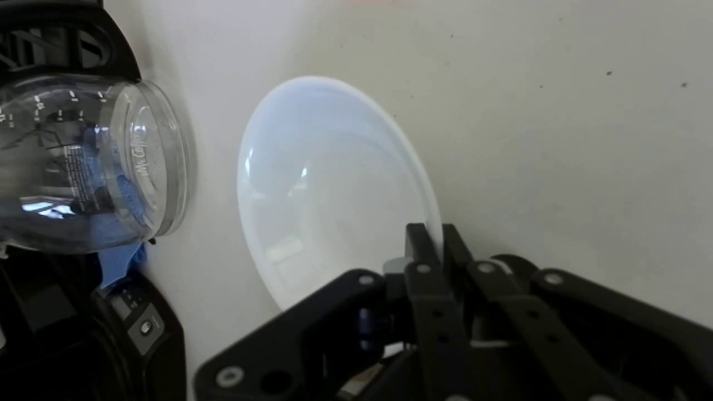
Hey, which is nearer the camera, the surface at column 381, row 361 or the bench located at column 585, row 156? the surface at column 381, row 361
The surface at column 390, row 234 and the surface at column 547, row 67: which is further from the camera? the surface at column 390, row 234
what is distance between the surface at column 547, row 67 and the bench located at column 585, row 156 1.4 inches
What is the Euclidean distance between the surface at column 425, row 120 and the surface at column 46, row 224? 12.2 inches
Give me the range from the camera to the surface at column 304, row 210. 9.4 inches
What is the depth value of the surface at column 46, row 224? 12.6 inches
